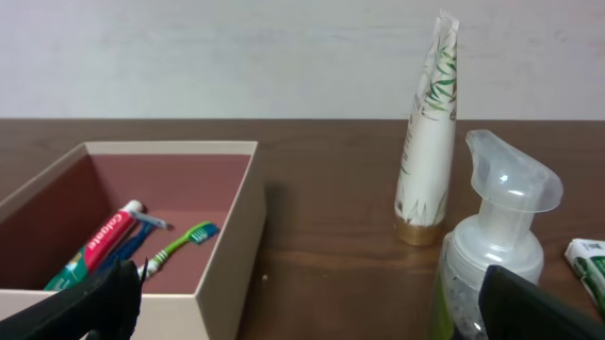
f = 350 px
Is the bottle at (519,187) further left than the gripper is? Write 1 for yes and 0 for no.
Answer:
0
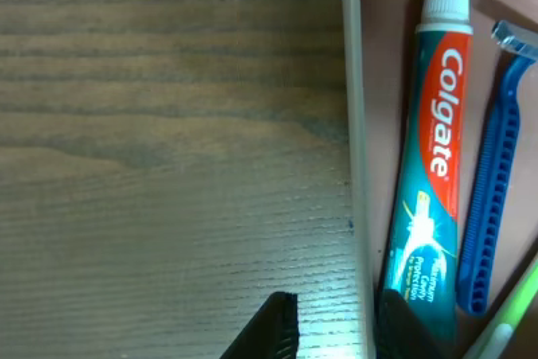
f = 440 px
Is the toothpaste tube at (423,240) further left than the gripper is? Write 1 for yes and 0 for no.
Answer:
0
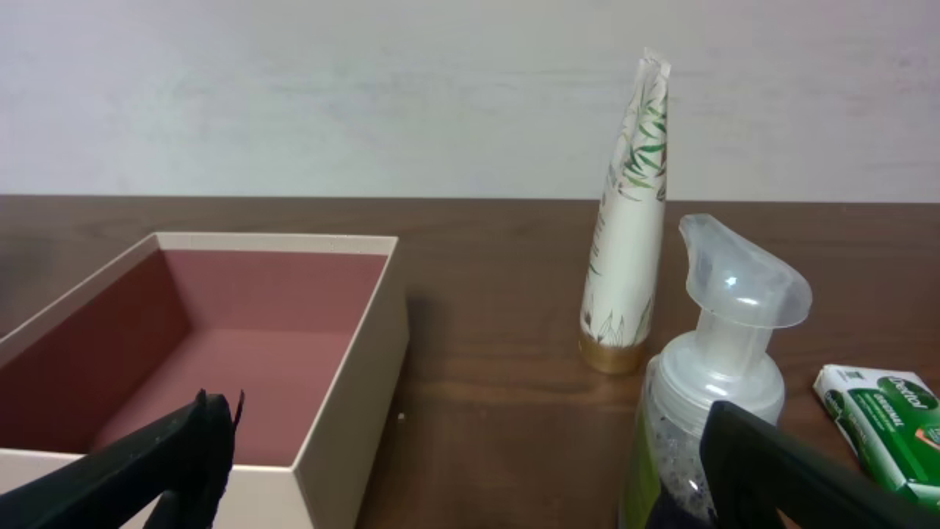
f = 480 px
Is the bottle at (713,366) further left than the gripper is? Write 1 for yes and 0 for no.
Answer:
0
